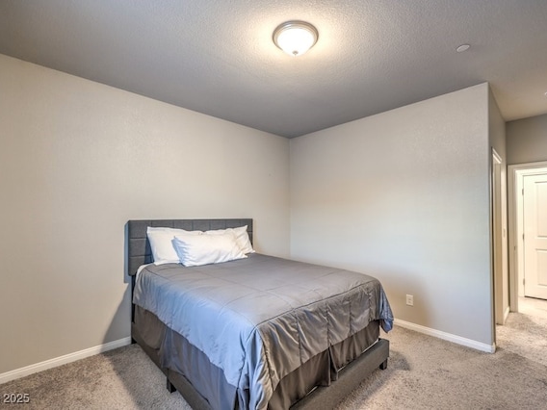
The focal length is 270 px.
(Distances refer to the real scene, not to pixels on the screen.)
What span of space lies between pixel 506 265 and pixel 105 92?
512 cm

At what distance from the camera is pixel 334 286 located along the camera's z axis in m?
1.94

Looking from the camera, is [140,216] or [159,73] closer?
[159,73]

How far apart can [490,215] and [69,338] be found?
4091 millimetres

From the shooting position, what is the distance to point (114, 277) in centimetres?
272

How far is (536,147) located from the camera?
3.40 metres

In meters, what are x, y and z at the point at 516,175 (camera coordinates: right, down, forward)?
(3.52, -0.42, 3.76)

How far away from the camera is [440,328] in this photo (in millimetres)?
2805

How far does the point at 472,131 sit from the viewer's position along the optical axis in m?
2.61

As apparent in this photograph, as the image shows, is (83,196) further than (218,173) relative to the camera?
No

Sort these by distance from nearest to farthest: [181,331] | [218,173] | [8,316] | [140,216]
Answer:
[181,331]
[8,316]
[140,216]
[218,173]

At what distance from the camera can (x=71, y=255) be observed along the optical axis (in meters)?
2.49

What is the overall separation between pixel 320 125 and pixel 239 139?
1182 millimetres

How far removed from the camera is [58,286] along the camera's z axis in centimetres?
243

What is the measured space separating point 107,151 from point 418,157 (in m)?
3.29

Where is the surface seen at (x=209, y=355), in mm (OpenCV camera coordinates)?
(-354, 839, 1511)

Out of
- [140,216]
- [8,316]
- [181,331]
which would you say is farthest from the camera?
[140,216]

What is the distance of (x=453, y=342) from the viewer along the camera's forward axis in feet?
8.83

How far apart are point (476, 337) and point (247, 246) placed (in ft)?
8.41

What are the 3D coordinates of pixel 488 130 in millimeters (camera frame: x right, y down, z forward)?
(2100, -727, 2545)

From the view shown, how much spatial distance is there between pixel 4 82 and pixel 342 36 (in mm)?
2672

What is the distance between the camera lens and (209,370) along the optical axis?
5.18ft

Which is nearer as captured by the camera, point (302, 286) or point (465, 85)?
point (302, 286)
